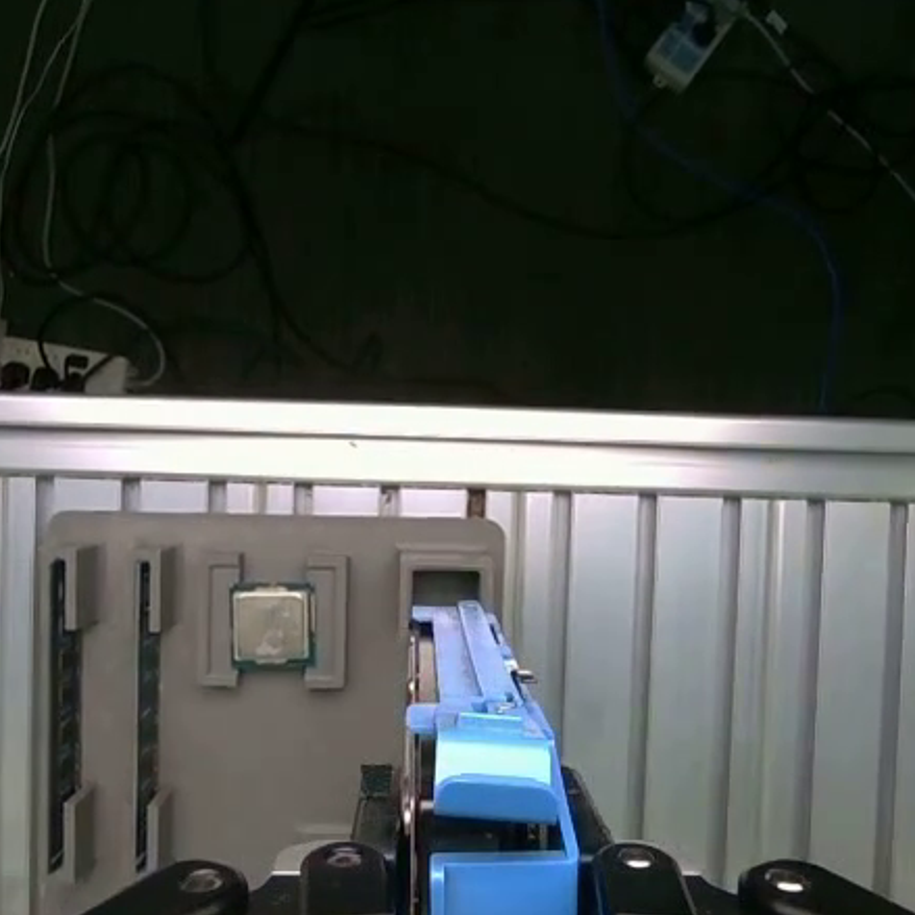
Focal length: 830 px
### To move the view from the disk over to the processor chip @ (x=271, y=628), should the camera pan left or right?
left

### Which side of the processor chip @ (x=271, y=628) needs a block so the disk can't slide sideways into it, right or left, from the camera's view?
right

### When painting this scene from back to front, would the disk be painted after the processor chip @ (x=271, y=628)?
yes

